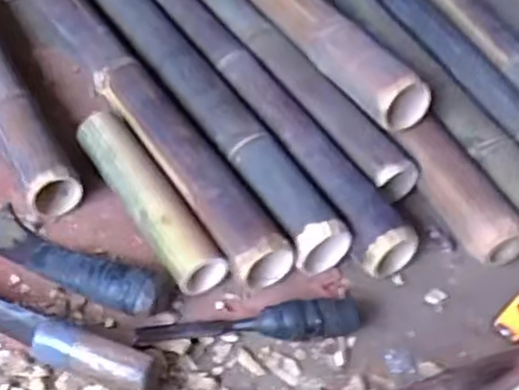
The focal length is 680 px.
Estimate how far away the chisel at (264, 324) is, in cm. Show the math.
Edge pixels: (136, 328), (369, 316)
Actual span: about 21.1 cm
Apparent span = sqrt((369 - 136)^2 + (328 - 316)^2) = 233 px
Depth = focal length * actual span / apparent span = 680 * 21.1 / 233 = 61.6 cm
